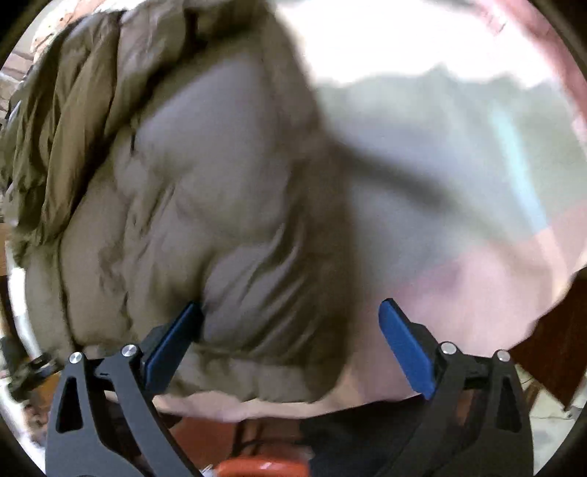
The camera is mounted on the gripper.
**Question:** how far away is pixel [428, 214] from the camera in this shot
Use centimetres.
**Answer:** 14.2

**Question:** How far off is pixel [370, 61] from whoever took this picture? Use centimetres.
**Answer:** 14.8

**Question:** Depth reading at pixel [468, 237]? Use centimetres.
**Answer:** 13.5

**Question:** Depth estimate for pixel [328, 66], please. Use centimetres.
**Answer:** 15.3

